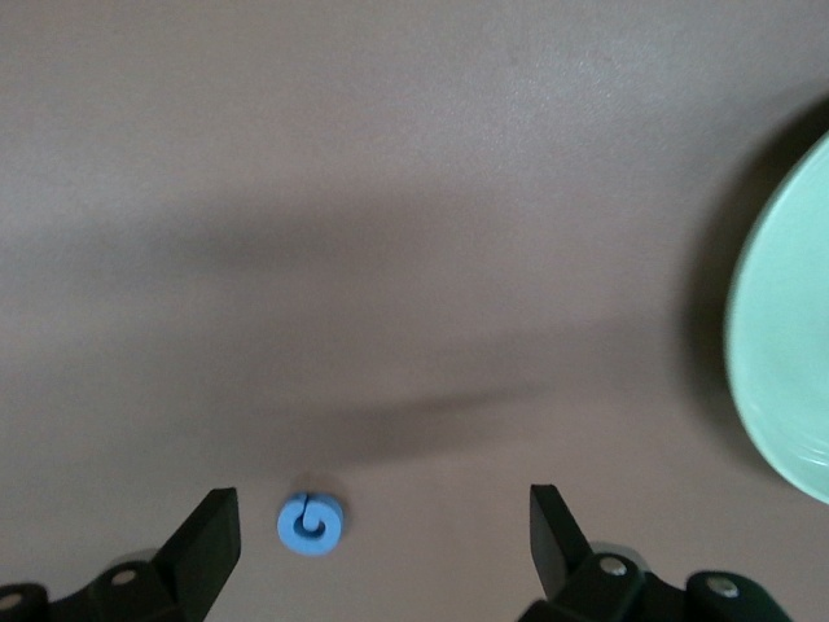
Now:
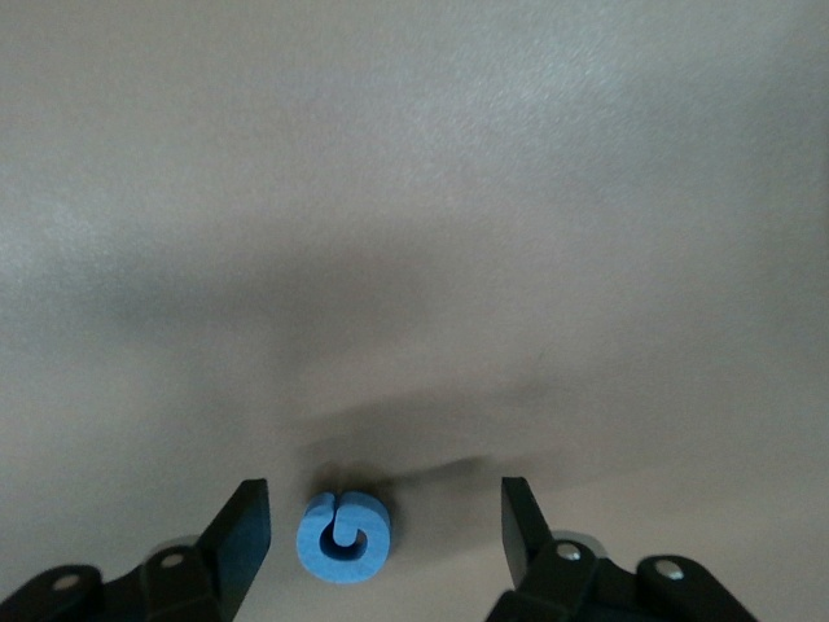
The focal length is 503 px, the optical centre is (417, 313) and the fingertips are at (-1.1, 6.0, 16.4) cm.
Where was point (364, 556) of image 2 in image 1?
[324, 537]
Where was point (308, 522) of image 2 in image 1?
[287, 512]
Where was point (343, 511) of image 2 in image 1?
[312, 507]
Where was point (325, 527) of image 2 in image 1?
[297, 516]
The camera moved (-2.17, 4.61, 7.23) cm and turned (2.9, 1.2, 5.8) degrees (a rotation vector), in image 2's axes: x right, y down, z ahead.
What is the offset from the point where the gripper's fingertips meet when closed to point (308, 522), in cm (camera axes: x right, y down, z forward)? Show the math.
Match in image 1: (287, 512)
Lens distortion: small
With the camera's turn undone = (287, 512) rotated by (-2.9, -1.2, -5.8) degrees = (295, 556)
Disparity in y = 556 - 522 = 34 px
Pixels from centre = 556 - 313 = 243 px
Depth = (focal length * move down - pixels from centre * move ahead) / disparity = (503 * 4.61 - 243 * 7.23) / 34 = (2318.83 - 1756.89) / 34 = 561.94 / 34 = 16.5 cm
Right of the camera = (x - centre x) * depth / focal length = (308 - 417) * 16.5 / 503 = -3.6 cm
Down from the camera = (y - centre y) * depth / focal length = (522 - 313) * 16.5 / 503 = 6.9 cm
From the fingertips = (right, down, depth) - fingertips = (-3.6, 6.9, 16.5) - (-1.1, 6.0, 16.4) = (-2.5, 0.9, 0.1) cm
Between the fingers? maybe
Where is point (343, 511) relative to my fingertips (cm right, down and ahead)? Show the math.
Match in image 1: (312, 507)
Lens distortion: small
With the camera's turn undone = (312, 507) rotated by (-2.9, -1.2, -5.8) degrees = (321, 548)
Disparity in y = 548 - 511 = 37 px
Pixels from centre = 548 - 313 = 235 px
Depth = (focal length * move down - pixels from centre * move ahead) / disparity = (503 * 4.61 - 235 * 7.23) / 37 = (2318.83 - 1699.05) / 37 = 619.78 / 37 = 16.8 cm
Right of the camera = (x - centre x) * depth / focal length = (343 - 417) * 16.8 / 503 = -2.5 cm
Down from the camera = (y - centre y) * depth / focal length = (511 - 313) * 16.8 / 503 = 6.6 cm
From the fingertips = (right, down, depth) - fingertips = (-2.5, 6.6, 16.8) - (-1.1, 6.0, 16.4) = (-1.4, 0.6, 0.4) cm
Between the fingers? yes
